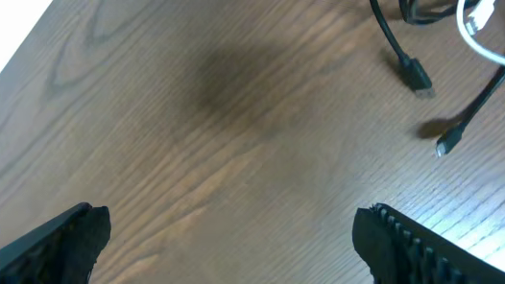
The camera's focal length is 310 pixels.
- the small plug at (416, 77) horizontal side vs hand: right
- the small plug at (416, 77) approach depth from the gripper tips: 17 cm
